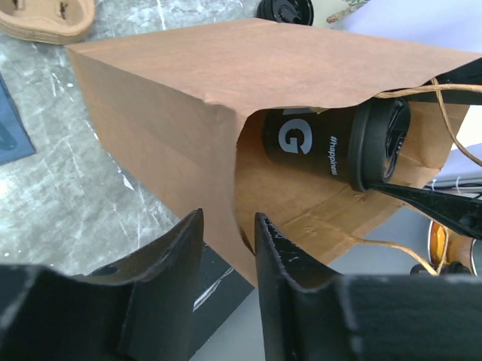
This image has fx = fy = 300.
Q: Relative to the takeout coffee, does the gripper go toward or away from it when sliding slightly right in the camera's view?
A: Toward.
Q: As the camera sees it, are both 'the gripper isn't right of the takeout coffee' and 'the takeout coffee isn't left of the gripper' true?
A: Yes.
